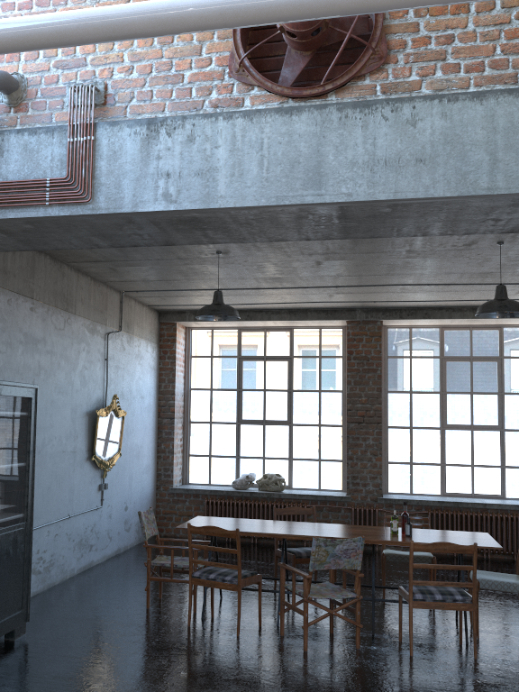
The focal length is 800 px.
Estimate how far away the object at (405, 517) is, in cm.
811.9
